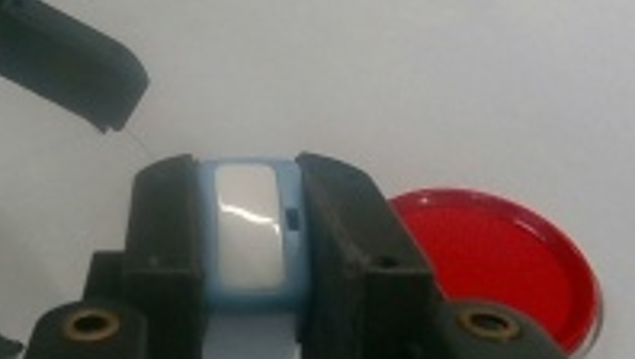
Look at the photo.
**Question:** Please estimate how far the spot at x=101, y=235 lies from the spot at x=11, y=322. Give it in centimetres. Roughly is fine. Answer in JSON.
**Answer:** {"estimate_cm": 5}

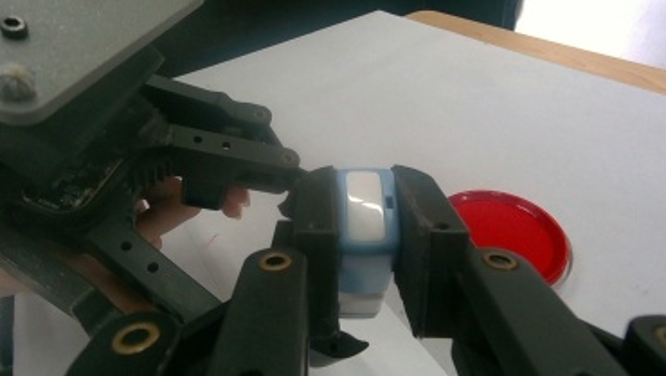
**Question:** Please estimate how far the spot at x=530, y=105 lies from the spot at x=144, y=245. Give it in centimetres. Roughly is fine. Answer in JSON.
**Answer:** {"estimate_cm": 34}

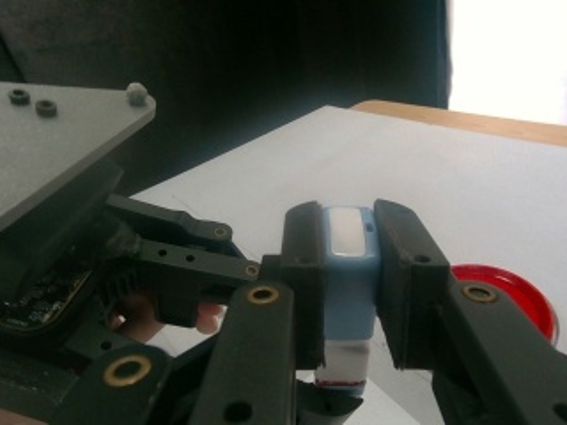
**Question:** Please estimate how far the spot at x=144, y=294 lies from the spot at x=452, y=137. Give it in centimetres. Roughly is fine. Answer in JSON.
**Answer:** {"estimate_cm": 39}

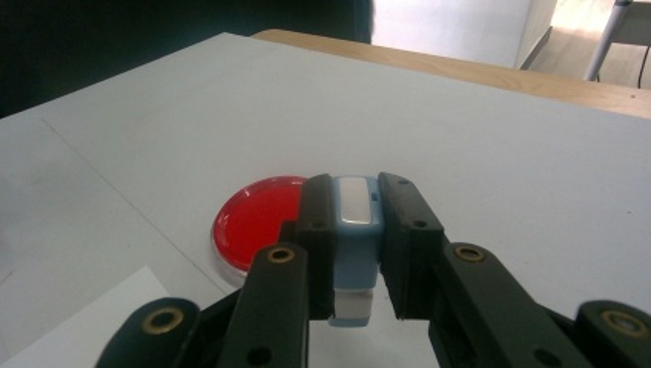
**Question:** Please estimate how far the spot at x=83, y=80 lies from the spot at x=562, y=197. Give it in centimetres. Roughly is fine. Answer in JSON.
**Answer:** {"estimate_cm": 119}

